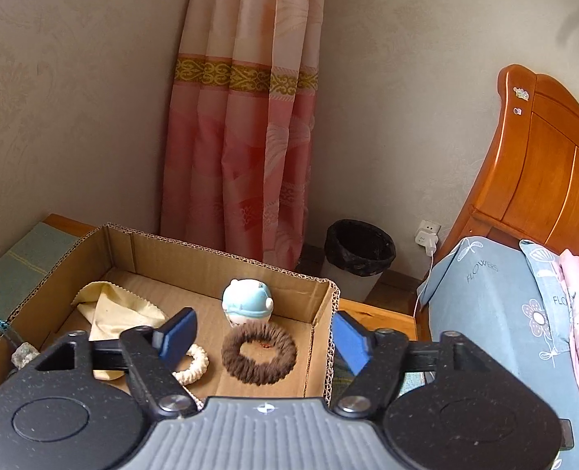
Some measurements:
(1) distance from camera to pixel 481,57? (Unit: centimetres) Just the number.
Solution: 74.7
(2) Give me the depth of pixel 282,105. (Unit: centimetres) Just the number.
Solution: 65.3
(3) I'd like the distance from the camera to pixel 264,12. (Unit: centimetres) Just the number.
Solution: 52.4
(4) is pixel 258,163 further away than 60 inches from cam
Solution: no
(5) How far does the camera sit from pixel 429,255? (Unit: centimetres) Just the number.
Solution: 109.9
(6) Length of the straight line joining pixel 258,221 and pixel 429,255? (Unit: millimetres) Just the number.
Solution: 710
